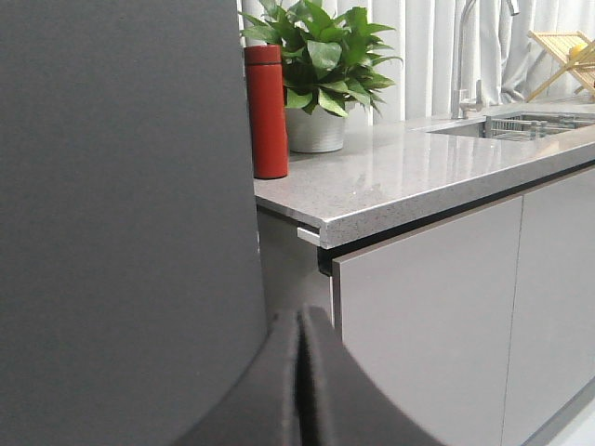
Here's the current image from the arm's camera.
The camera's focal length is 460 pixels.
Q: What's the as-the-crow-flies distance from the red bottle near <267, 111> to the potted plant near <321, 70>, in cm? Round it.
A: Approximately 23 cm.
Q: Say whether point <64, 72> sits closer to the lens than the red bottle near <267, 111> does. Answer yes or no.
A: Yes.
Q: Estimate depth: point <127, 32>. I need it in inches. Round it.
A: It's roughly 17 in from the lens.
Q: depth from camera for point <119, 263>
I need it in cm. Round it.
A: Roughly 47 cm.
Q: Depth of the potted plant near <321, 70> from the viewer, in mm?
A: It's about 1024 mm away.
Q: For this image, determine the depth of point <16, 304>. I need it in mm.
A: The depth is 411 mm.
